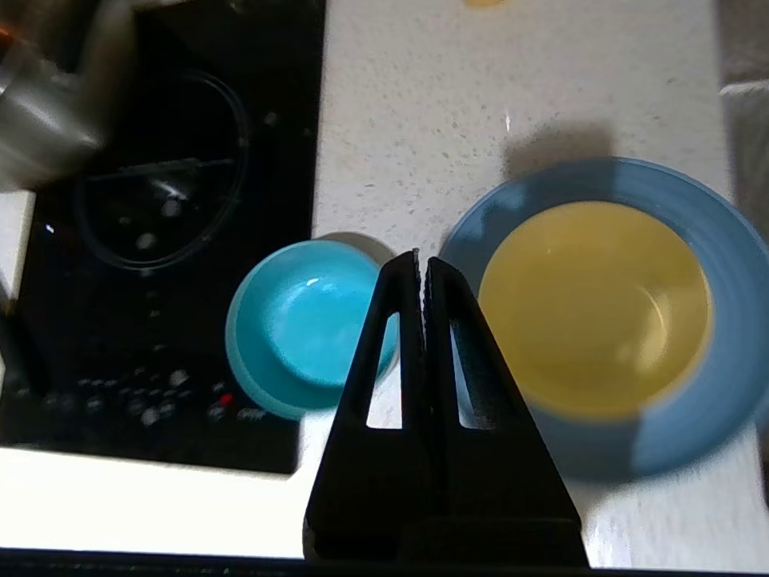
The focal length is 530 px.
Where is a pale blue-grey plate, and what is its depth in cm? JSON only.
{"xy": [741, 265], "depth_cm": 30.3}
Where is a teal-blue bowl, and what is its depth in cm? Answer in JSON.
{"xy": [301, 321], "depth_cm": 38.2}
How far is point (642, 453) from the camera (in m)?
0.309
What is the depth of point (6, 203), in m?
0.494
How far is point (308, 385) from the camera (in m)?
0.360
